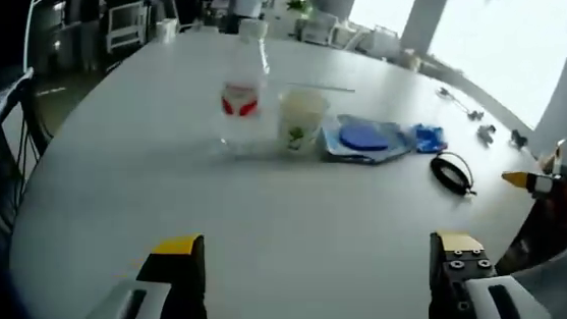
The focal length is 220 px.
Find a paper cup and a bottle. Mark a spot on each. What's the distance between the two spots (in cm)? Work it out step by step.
Paper cup: at (304, 107), depth ≈ 30.0 cm
Bottle: at (247, 69), depth ≈ 22.3 cm
Offset in the image plane ≈ 6.9 cm
Depth offset = 30.0 - 22.3 = 7.7 cm
Straight-line distance = √(offset in the image plane² + depth offset²) = √(6.9² + 7.7²) = 10.3 cm
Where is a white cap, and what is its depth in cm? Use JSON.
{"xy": [252, 29], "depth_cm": 20.4}
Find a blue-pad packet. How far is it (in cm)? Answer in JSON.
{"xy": [354, 139], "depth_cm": 38.1}
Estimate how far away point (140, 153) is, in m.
0.23
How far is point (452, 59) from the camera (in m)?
2.13
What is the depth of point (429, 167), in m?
0.40
